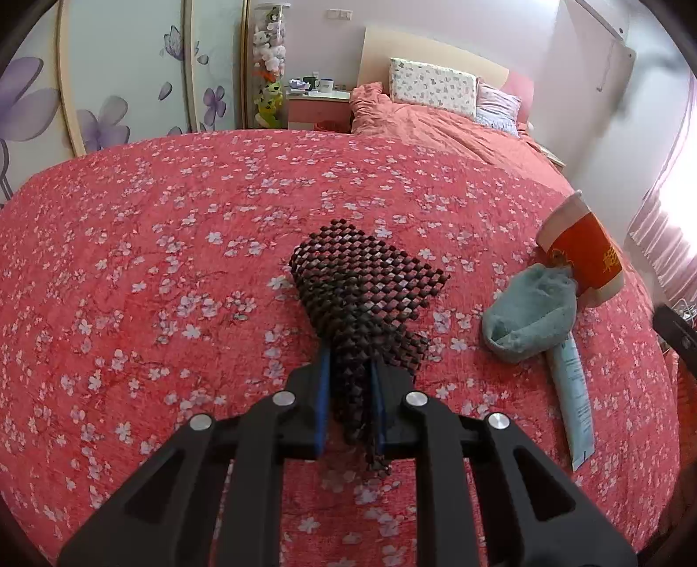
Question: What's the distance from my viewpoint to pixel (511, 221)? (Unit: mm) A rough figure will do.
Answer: I'd say 241 mm.

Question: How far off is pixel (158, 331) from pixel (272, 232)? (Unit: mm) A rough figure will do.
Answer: Roughly 99 mm in a straight line.

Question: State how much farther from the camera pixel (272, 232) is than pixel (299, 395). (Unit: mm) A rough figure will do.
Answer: Looks like 103 mm.

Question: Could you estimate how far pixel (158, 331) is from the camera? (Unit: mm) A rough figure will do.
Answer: Roughly 121 mm.

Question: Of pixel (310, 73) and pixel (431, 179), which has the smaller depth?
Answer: pixel (431, 179)

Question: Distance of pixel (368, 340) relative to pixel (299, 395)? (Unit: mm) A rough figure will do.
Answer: About 39 mm apart.

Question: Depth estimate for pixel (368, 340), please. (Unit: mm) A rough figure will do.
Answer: It's 105 mm away.

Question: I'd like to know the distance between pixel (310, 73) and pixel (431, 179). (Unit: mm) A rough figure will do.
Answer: Best guess: 1952 mm.

